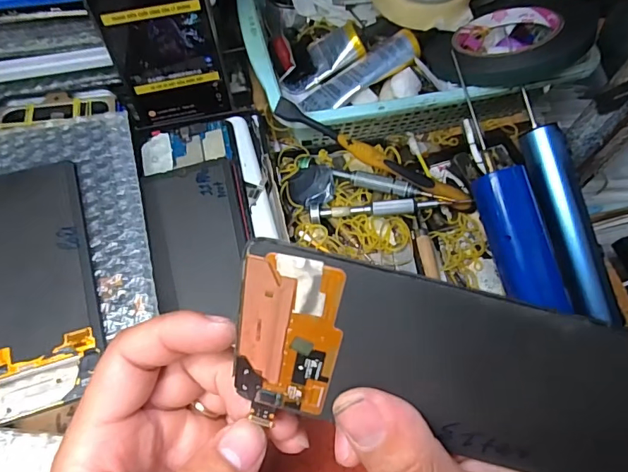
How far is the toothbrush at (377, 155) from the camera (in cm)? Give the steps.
Edge pixels: (276, 106), (472, 208)
Real size parallel to the image plane ≈ 16.0 cm
Apparent size = √((472 − 276)² + (208 − 106)²) = 221 px
Focal length ≈ 450 px
Depth = focal length × real size ÷ apparent size = 450 × 16.0 ÷ 221 = 32.6 cm
